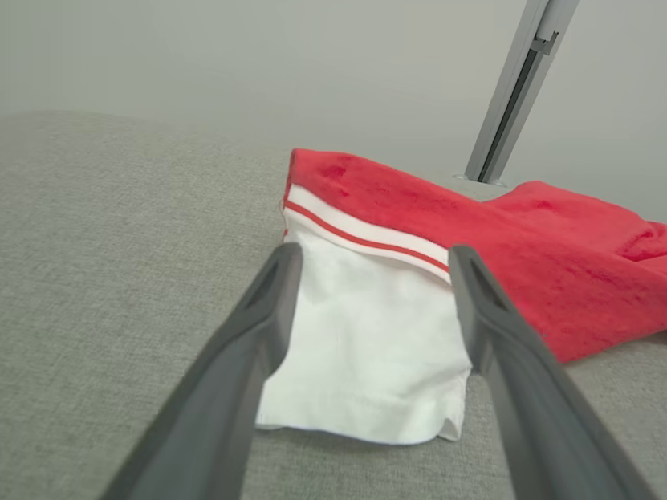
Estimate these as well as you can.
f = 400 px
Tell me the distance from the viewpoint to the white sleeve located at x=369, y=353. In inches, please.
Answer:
6.7 in.
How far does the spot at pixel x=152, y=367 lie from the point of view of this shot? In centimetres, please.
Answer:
18.4 cm.
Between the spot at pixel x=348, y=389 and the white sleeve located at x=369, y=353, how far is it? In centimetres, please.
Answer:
1.8 cm.
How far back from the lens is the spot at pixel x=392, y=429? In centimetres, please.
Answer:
15.4 cm.
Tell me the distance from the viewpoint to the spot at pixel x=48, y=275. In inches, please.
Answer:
8.7 in.
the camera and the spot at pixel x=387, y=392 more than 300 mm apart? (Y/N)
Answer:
N.
